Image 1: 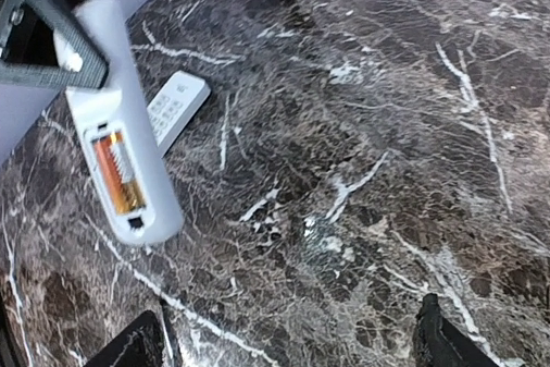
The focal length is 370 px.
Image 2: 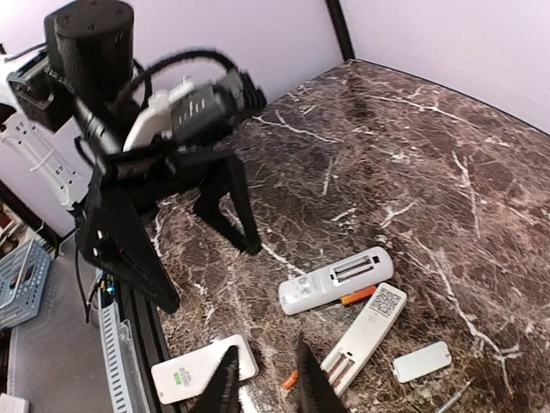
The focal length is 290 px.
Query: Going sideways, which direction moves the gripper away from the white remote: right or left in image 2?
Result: left
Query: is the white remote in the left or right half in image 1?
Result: left
